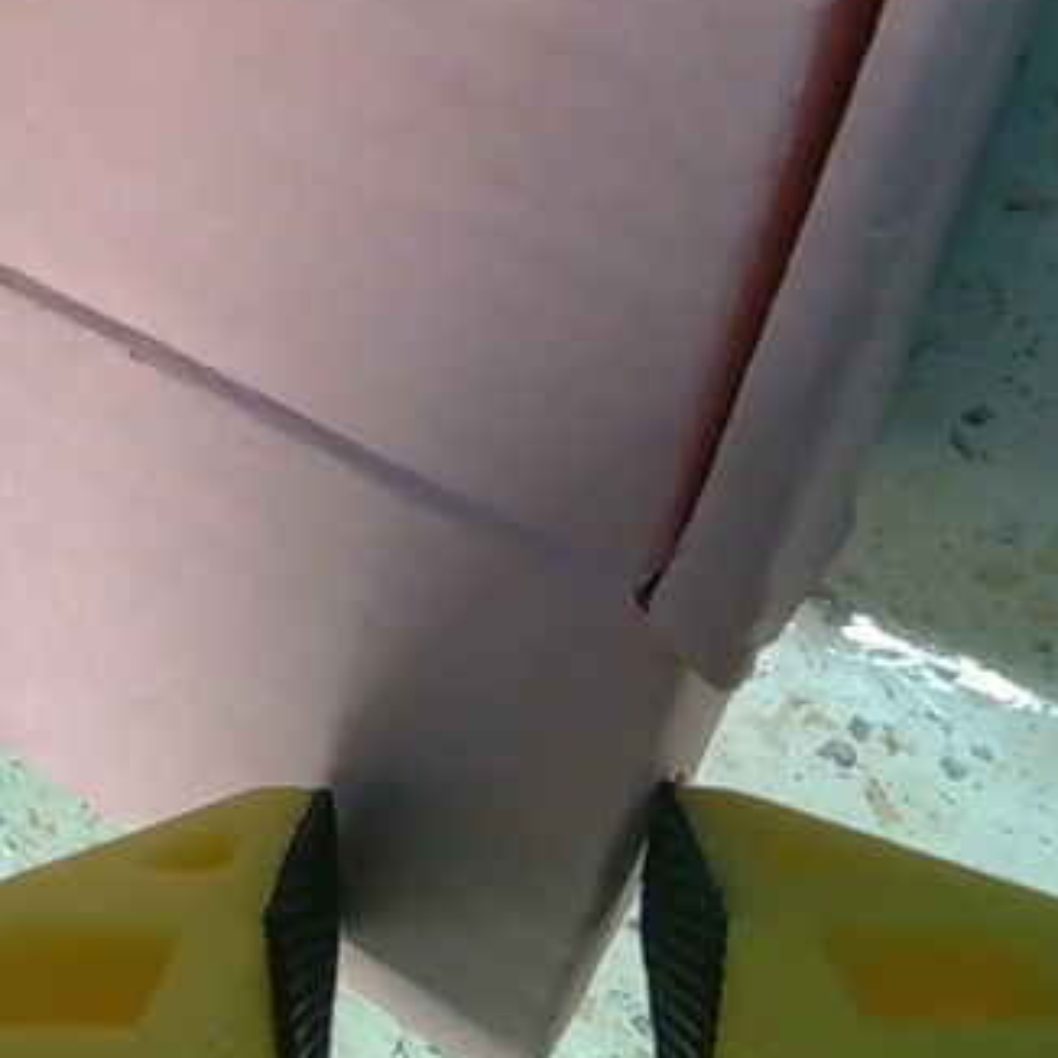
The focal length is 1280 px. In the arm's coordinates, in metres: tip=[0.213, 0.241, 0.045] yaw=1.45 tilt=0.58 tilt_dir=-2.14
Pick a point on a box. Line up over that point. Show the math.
Box: pixel (241, 79)
Going straight down, the gripper lands at: (491, 851)
Offset right in the picture ≈ -0.021 m
Offset up in the picture ≈ 0.055 m
Picture right, in the arm's axes = (cos(yaw), sin(yaw)) = (cos(1.45), sin(1.45)) = (0.121, 0.993)
Picture up, in the arm's axes = (-sin(yaw), cos(yaw)) = (-0.993, 0.121)
Move = offset right * picture right + offset up * picture up = -0.021 * (0.121, 0.993) + 0.055 * (-0.993, 0.121) = (-0.057, -0.014) m
Target = tip + move = (0.213, 0.241) + (-0.057, -0.014) = (0.156, 0.227) m
Distance to move = sqrt((-0.057)^2 + (-0.014)^2) = 0.059 m
Lined up before moving (within 0.02 m)? 0.059 >= 0.02, so no
